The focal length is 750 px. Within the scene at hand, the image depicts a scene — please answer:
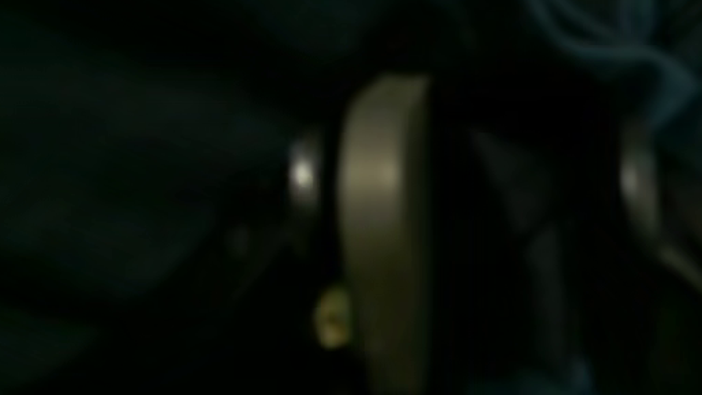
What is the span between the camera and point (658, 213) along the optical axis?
0.081 meters

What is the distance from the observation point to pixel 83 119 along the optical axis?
113 mm

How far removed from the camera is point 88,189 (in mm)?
115

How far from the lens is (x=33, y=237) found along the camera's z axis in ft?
0.383

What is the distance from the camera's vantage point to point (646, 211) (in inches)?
3.18

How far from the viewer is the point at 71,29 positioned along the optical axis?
0.111 metres

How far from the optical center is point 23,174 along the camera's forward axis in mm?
115

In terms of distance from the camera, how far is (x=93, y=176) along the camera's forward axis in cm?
11.5

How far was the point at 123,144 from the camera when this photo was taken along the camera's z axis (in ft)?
0.372

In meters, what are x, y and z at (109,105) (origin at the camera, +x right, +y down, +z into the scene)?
(-0.032, -0.013, 0.113)
